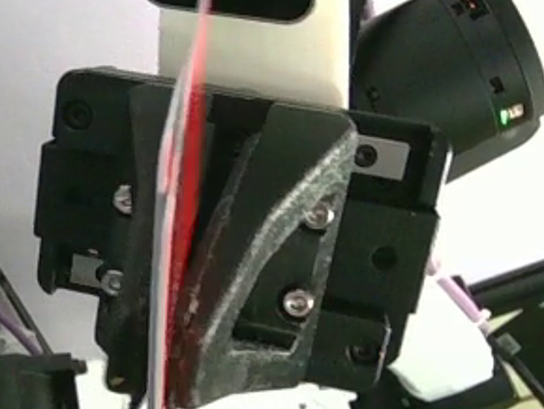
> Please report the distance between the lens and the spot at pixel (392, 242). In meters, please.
0.19 m
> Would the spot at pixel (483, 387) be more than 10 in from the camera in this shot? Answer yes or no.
yes
